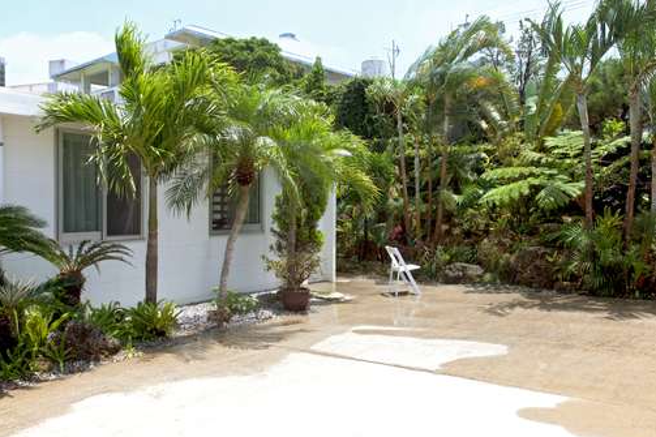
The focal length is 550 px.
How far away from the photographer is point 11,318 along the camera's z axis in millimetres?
5474

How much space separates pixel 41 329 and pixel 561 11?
960 cm

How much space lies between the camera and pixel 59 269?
6.87 m

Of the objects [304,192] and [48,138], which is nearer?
[48,138]

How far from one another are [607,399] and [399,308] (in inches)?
184

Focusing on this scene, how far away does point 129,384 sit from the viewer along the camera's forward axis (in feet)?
17.5

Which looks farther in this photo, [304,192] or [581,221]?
[581,221]

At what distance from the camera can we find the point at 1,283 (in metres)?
5.83

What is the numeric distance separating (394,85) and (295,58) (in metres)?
19.4

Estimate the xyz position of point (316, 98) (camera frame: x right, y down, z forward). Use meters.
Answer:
(-0.41, -4.27, 19.66)

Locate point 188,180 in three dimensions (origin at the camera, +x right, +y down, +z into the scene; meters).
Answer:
(-1.94, -0.53, 7.76)

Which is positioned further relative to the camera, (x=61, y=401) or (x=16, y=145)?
(x=16, y=145)

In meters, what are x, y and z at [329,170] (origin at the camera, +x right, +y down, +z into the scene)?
(0.02, -0.72, 8.25)

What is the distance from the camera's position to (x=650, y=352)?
244 inches

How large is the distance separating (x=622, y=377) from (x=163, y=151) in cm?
547

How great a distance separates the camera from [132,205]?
28.1 ft

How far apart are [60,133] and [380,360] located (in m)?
5.26

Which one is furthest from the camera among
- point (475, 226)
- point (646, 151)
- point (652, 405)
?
point (475, 226)

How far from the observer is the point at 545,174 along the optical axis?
1198cm

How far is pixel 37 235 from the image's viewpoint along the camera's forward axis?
20.7 ft

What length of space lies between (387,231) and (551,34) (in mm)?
6146

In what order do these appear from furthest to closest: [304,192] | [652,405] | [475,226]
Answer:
[475,226] > [304,192] > [652,405]

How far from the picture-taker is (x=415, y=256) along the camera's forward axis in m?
13.4
